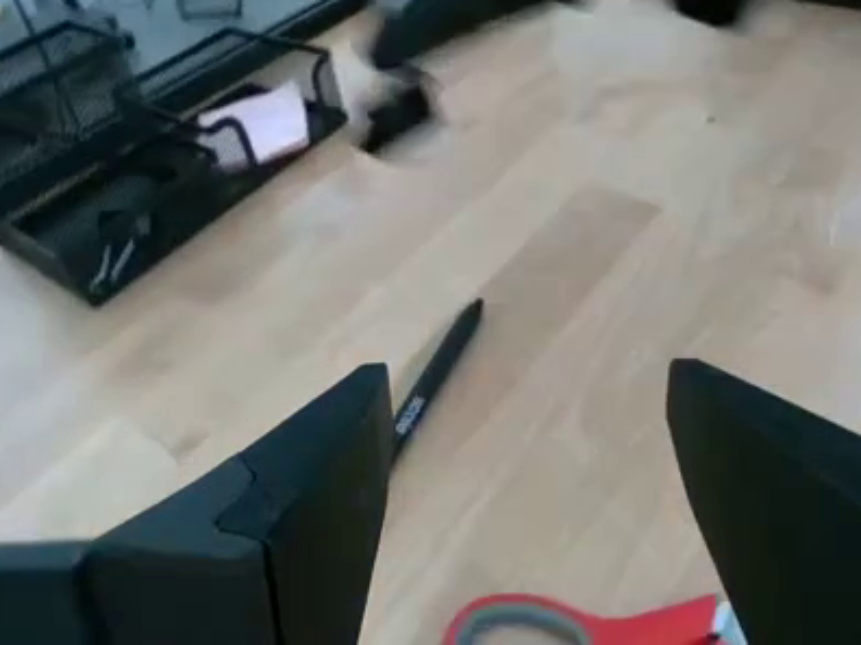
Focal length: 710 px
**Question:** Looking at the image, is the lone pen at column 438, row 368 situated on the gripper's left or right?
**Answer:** Left.

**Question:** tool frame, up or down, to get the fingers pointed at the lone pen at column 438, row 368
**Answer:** Down.

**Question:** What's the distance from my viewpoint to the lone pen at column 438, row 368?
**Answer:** Approx. 307 millimeters.

